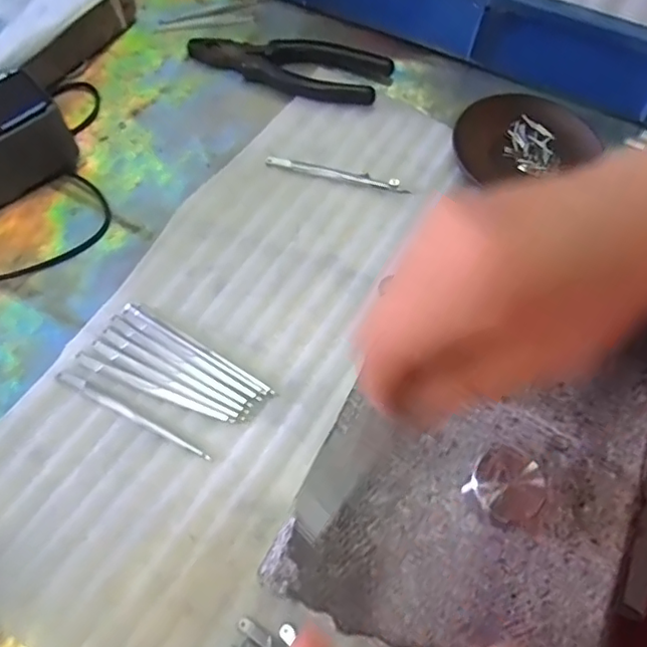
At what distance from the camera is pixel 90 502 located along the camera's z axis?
0.326m

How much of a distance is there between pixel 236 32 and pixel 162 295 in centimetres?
26.8

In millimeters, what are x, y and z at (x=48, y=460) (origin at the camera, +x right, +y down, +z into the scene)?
(-156, 78, 336)

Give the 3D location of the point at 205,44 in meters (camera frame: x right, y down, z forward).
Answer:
(-0.098, -0.232, 0.493)

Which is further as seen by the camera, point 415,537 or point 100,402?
point 100,402

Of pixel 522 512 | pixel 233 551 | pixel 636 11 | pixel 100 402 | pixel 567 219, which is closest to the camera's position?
pixel 567 219

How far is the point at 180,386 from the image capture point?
364 millimetres

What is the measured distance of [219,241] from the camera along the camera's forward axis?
16.34 inches

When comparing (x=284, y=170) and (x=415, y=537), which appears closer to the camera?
(x=415, y=537)

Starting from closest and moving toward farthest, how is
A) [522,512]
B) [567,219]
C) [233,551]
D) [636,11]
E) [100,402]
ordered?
[567,219]
[522,512]
[233,551]
[100,402]
[636,11]

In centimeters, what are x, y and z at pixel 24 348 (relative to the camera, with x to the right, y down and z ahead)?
(-18.9, 1.6, 37.4)

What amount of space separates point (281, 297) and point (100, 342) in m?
0.118

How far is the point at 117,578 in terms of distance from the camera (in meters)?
0.303

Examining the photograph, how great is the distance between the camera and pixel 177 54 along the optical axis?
500 millimetres

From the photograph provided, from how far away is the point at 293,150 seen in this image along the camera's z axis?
0.456 meters

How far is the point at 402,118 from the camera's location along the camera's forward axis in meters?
0.480

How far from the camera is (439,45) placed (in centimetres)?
50.2

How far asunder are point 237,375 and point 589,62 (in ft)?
1.165

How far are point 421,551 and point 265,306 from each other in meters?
0.184

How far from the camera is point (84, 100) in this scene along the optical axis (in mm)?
466

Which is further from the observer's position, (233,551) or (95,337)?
(95,337)

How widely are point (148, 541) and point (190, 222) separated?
0.708 feet

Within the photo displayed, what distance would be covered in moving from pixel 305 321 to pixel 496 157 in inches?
8.19
